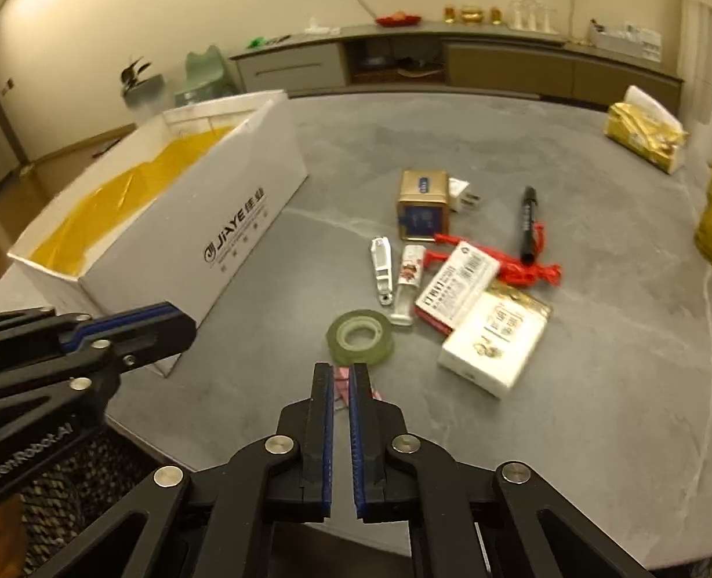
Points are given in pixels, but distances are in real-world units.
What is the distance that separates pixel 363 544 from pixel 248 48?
7.031 feet

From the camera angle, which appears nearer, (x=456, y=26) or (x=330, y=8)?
(x=456, y=26)

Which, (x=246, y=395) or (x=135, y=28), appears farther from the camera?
(x=135, y=28)

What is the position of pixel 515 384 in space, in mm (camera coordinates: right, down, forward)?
(114, 68, 231)

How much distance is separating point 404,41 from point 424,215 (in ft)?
5.824

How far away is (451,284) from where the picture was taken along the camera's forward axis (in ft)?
0.890

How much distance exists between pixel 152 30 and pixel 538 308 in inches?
113.13

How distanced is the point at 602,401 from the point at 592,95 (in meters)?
1.612

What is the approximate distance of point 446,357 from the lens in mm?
239

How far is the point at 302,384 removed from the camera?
25.9cm

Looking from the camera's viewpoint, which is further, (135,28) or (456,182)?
(135,28)

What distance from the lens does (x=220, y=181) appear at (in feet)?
0.980

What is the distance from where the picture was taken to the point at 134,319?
0.138 m

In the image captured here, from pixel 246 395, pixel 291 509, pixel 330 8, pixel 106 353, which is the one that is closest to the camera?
pixel 291 509

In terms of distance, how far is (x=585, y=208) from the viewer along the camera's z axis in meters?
0.339

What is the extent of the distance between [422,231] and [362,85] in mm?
1564

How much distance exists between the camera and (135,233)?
8.72 inches

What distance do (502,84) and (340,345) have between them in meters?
1.564

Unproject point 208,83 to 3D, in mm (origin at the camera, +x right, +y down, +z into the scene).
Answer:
(-864, -1228, 1741)

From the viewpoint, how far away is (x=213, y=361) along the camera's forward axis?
11.17 inches

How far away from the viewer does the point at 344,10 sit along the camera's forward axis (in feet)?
4.942

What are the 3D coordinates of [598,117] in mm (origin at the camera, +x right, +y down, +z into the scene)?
(455, -312, 494)

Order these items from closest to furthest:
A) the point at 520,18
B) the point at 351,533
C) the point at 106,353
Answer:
the point at 106,353, the point at 351,533, the point at 520,18
